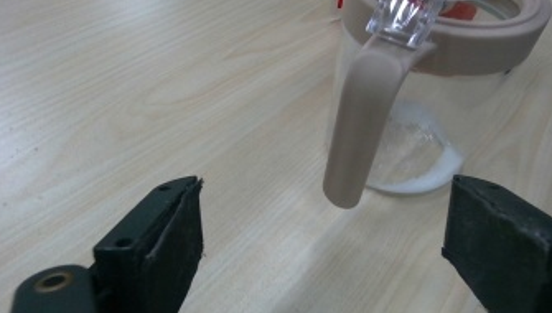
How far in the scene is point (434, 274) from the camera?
155 mm

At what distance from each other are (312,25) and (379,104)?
21.5 centimetres

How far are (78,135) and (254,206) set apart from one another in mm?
115

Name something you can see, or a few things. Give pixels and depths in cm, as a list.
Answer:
- beige curved handle [360,122]: 12.2 cm

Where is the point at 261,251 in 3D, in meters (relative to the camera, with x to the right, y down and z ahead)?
(-0.007, 0.044, 0.164)

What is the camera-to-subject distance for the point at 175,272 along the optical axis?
80 mm

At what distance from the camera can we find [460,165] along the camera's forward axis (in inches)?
7.46

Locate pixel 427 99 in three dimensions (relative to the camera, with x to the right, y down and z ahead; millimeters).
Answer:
(64, -24, 149)

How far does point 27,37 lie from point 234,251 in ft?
0.821

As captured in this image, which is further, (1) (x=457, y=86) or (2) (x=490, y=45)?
(1) (x=457, y=86)

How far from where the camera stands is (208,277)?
156 mm

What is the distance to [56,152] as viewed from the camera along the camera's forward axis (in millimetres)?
205

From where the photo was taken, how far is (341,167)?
0.452ft

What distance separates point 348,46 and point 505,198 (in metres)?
0.091

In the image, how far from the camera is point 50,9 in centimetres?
31.9

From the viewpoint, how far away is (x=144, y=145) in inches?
8.25

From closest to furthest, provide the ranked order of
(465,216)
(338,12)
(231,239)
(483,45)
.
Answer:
(465,216) → (483,45) → (231,239) → (338,12)

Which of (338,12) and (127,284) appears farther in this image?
(338,12)
